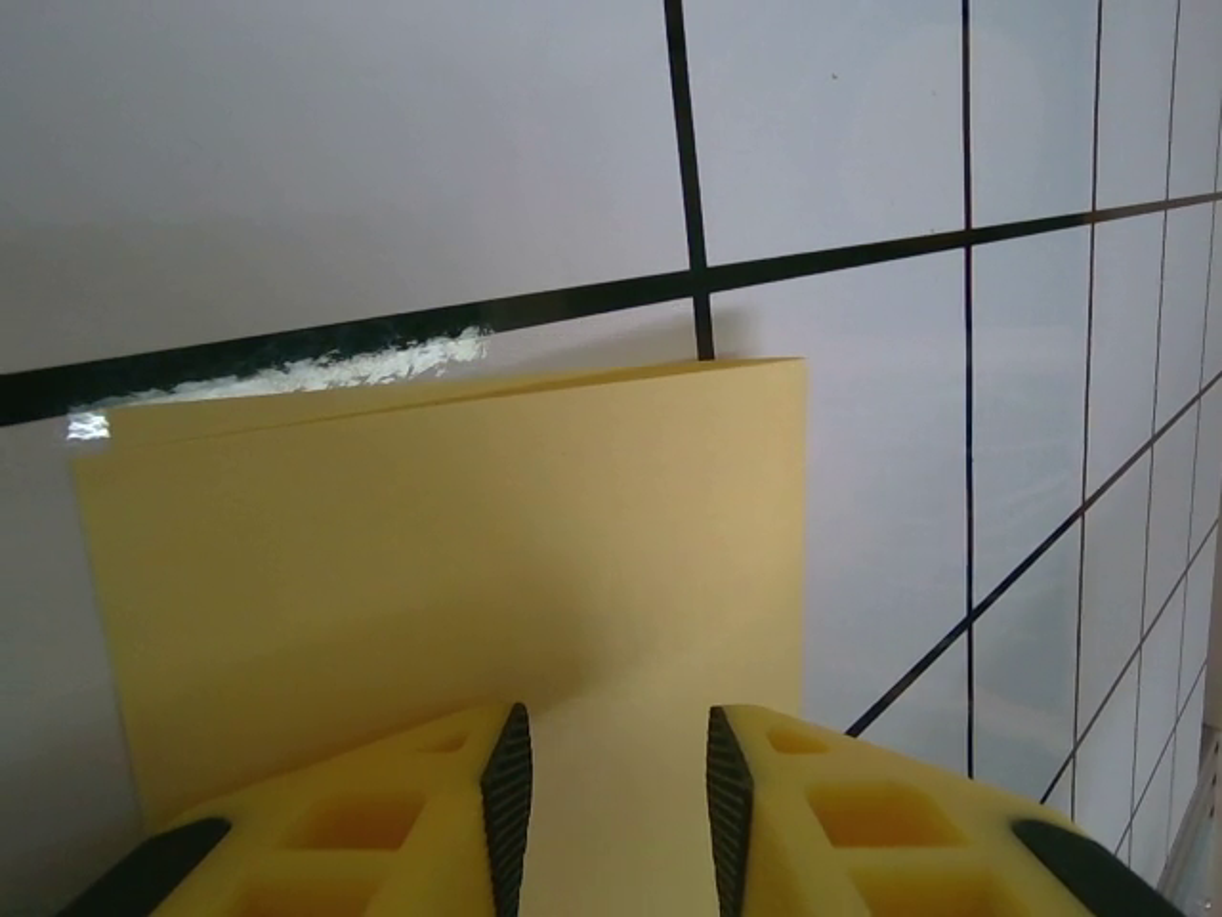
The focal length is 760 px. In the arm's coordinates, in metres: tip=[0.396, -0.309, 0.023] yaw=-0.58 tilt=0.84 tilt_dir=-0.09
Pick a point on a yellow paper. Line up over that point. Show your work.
Yellow paper: pixel (575, 549)
Spot straight below the gripper: (569, 715)
Gap right in the picture: about 0.000 m
Gap up in the picture: about 0.023 m
Picture right, in the arm's axes = (cos(yaw), sin(yaw)) = (cos(-0.58), sin(-0.58)) = (0.836, -0.548)
Picture up, in the arm's axes = (-sin(yaw), cos(yaw)) = (0.548, 0.836)
Move = gap right * picture right + gap up * picture up = 0.000 * (0.836, -0.548) + 0.023 * (0.548, 0.836) = (0.013, 0.019) m
Goal = tip + move = (0.396, -0.309) + (0.013, 0.019) = (0.409, -0.290) m
Length of the move = sqrt(0.013^2 + 0.019^2) = 0.023 m
Lined up to begin with (within 0.02 m)? 0.023 >= 0.02, so no
